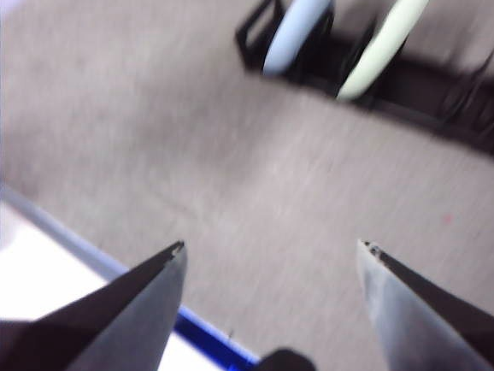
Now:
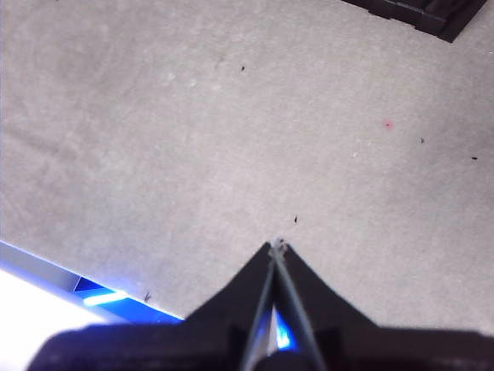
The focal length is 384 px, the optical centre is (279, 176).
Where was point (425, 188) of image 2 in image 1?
[480, 275]
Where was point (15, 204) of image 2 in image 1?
[146, 246]
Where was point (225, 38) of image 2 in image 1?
[319, 145]
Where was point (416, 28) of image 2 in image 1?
[470, 151]
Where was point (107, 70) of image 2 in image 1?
[231, 160]
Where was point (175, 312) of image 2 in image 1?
[253, 351]
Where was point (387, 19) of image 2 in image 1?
[446, 142]
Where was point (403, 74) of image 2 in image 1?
[460, 182]
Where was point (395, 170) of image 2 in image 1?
[453, 257]
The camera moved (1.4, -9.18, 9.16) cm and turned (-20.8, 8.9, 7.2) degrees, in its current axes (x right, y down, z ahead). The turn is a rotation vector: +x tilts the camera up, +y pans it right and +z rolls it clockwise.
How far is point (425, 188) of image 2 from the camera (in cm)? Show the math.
In image 1: (480, 275)
Lens distortion: small
With the camera's turn undone = (480, 275) rotated by (20.8, -8.9, -7.2) degrees = (408, 111)
Parallax in y = 111 - 188 = -77 px
Pixels from centre = 111 - 176 = -65 px
Depth = (focal length * move down - pixels from centre * move ahead) / parallax = (384 * (-9.18) - (-65) * 9.16) / (-77) = (-3525.12 - (-595.4)) / (-77) = -2929.72 / (-77) = 38.0 cm
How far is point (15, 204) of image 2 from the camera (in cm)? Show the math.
In image 1: (146, 246)
Lens distortion: small
With the camera's turn undone = (146, 246) rotated by (20.8, -8.9, -7.2) degrees = (77, 126)
Parallax in y = 126 - 204 = -78 px
Pixels from centre = 126 - 176 = -50 px
Depth = (focal length * move down - pixels from centre * move ahead) / parallax = (384 * (-9.18) - (-50) * 9.16) / (-78) = (-3525.12 - (-458)) / (-78) = -3067.12 / (-78) = 39.3 cm
